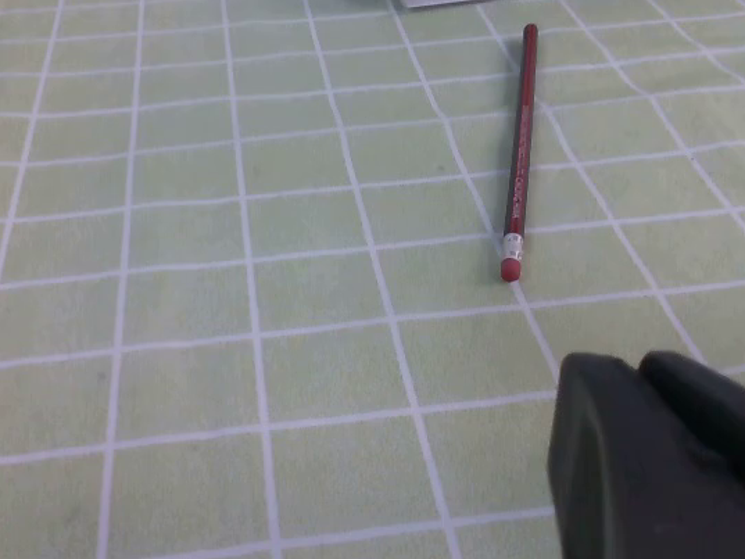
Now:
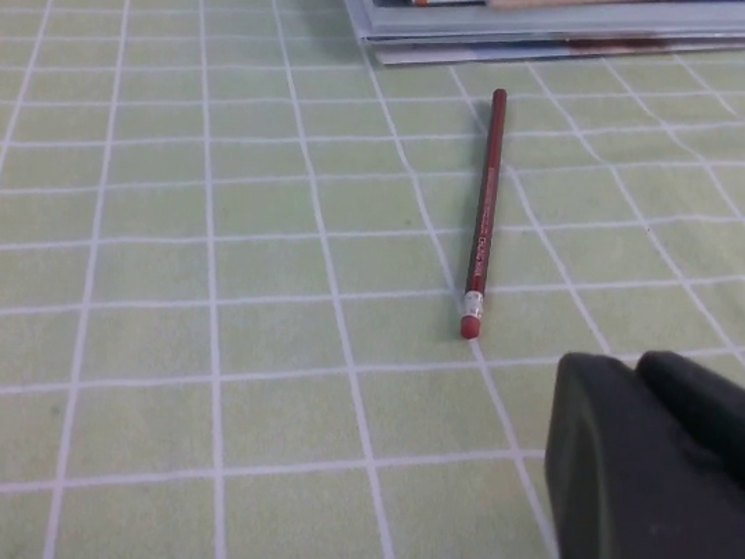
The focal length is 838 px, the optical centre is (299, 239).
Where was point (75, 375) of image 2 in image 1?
[118, 340]
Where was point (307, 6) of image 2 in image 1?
out of view
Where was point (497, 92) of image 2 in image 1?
[527, 28]
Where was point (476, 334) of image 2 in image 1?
[517, 277]
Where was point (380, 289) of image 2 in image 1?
[417, 237]
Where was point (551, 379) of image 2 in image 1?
[597, 317]
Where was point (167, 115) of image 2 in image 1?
[191, 77]
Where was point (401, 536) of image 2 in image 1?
[451, 480]
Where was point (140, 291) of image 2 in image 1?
[176, 254]
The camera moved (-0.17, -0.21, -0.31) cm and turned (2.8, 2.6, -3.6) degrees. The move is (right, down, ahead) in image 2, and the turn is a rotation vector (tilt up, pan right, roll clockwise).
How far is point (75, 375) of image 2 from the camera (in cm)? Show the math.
Match in image 1: (118, 340)
Lens distortion: small
Without the rotation = (118, 340) rotated by (-2.8, -2.6, 3.6) degrees = (69, 370)
Parallax in x = 69 - 75 = -6 px, too small to triangulate
Estimated depth: about 29.2 cm
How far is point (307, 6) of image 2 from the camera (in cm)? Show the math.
Match in image 1: out of view, so can't triangulate
Estimated depth: about 55.0 cm
